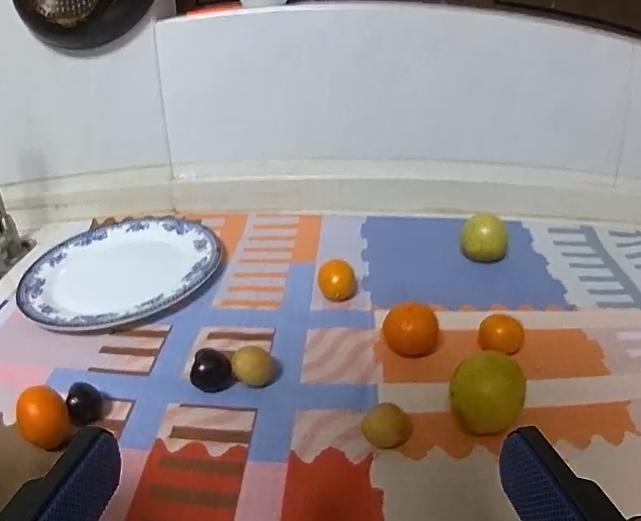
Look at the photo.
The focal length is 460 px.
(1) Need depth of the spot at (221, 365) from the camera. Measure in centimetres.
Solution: 29.4 cm.
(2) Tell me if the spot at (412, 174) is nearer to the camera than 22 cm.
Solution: No.
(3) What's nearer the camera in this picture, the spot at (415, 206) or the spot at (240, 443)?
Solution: The spot at (240, 443).
